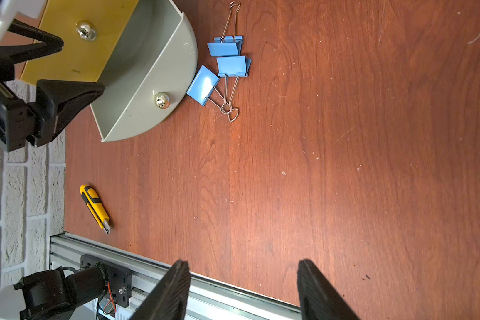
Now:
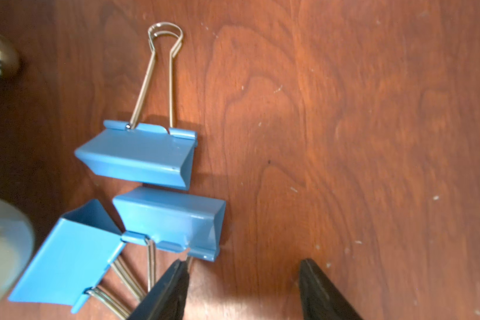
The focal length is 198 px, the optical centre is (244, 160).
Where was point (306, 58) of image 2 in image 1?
[281, 2]
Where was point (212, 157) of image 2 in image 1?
[248, 45]
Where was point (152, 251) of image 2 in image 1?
[226, 80]
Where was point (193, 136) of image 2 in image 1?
[241, 37]
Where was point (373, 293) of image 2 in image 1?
[298, 81]
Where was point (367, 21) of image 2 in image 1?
out of view
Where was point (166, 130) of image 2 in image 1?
[233, 37]
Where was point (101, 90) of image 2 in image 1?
[212, 30]
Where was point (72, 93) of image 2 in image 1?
[203, 33]
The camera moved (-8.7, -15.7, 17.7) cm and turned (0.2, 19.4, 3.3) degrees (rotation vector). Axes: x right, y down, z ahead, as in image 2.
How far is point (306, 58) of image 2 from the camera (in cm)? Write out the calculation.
In image 1: (281, 2)
Lens distortion: small, but non-square pixels can throw off triangulation
Depth ≈ 10.1 cm
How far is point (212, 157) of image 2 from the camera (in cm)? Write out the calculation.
In image 1: (248, 45)
Lens distortion: small, but non-square pixels can throw off triangulation
Depth ≈ 10.7 cm
